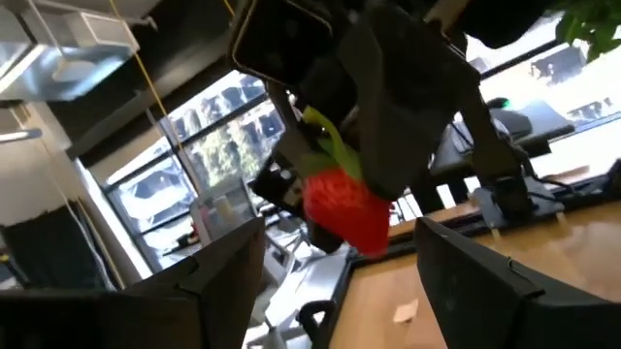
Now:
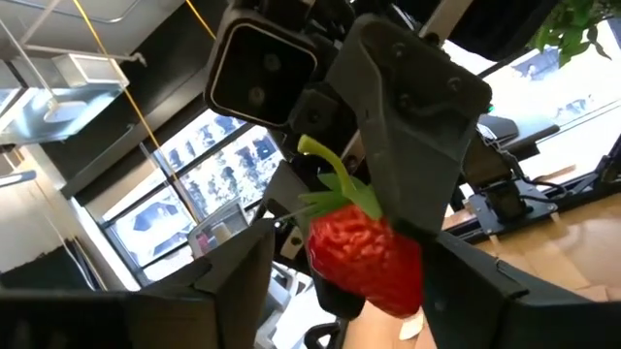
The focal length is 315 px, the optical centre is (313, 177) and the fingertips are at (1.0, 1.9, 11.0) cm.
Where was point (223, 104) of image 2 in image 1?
[245, 63]
